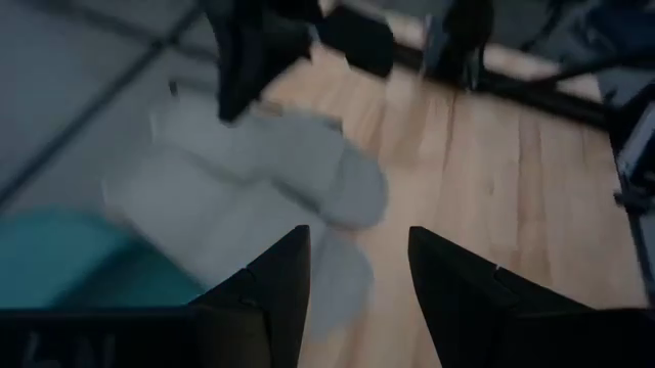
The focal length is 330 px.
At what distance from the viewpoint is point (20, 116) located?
1.558 meters

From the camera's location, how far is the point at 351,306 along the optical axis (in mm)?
269

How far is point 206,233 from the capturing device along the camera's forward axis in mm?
283

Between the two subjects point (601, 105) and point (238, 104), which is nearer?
point (238, 104)

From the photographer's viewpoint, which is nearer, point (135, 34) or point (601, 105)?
point (601, 105)

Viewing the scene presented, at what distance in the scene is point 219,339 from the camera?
0.136 ft

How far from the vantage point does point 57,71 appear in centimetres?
174.3

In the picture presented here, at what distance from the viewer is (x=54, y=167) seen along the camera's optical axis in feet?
4.658

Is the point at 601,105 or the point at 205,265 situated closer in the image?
the point at 205,265

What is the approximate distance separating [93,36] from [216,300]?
2.493 meters

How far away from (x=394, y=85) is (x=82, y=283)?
2.060 feet

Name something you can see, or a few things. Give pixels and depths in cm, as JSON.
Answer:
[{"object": "teal slides", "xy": [61, 255], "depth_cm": 23.5}]

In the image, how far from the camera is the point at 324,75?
0.686 meters

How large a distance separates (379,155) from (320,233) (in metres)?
0.340

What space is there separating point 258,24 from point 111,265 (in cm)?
20.5

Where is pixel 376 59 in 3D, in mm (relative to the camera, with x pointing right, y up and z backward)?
(28, 76, -198)

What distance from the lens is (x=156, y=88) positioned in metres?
1.756

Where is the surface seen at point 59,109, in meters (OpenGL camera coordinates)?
(-1.323, 0.378, -1.604)
